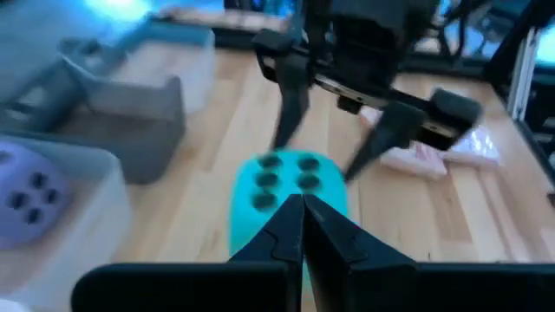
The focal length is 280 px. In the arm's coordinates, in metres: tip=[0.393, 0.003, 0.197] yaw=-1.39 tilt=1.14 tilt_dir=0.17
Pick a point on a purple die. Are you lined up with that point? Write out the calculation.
Purple die: at (33, 181)
Spot straight below the gripper: below the image
Offset right in the image ≈ -0.253 m
Offset up in the image ≈ 0.115 m
Image right, in the arm's axes = (cos(yaw), sin(yaw)) = (cos(-1.39), sin(-1.39)) = (0.180, -0.984)
Image up, in the arm's axes = (-sin(yaw), cos(yaw)) = (0.984, 0.180)
Move = offset right * image right + offset up * image up = -0.253 * (0.180, -0.984) + 0.115 * (0.984, 0.180) = (0.068, 0.270) m
Goal = tip + move = (0.393, 0.003) + (0.068, 0.270) = (0.461, 0.273) m
Length of the move = sqrt(0.068^2 + 0.270^2) = 0.278 m
Lined up (within 0.02 m)? 0.278 >= 0.02, so no
